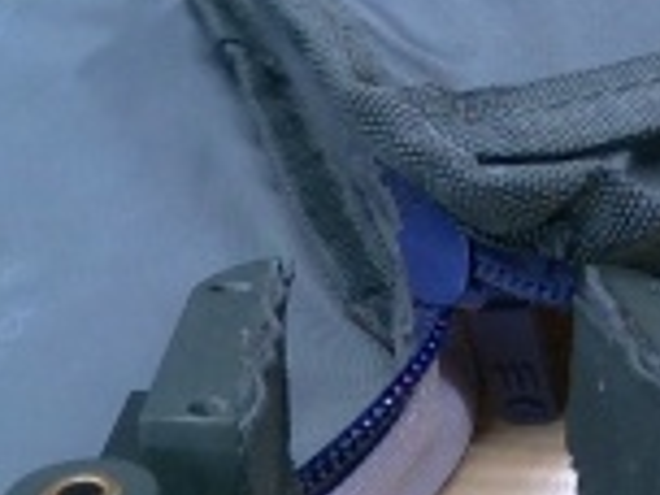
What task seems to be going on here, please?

The gripper seems to be working a zip on a fabric item, perhaps to open or close it.

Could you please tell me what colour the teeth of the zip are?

Dark blue.

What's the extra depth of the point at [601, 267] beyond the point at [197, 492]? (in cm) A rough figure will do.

2 centimetres.

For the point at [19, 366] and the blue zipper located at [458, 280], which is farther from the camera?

The point at [19, 366].

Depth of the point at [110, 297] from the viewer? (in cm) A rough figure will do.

17 centimetres.

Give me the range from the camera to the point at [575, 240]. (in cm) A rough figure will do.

10 centimetres.

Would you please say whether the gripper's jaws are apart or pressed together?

The gripper's jaws are apart, with a gap between them.

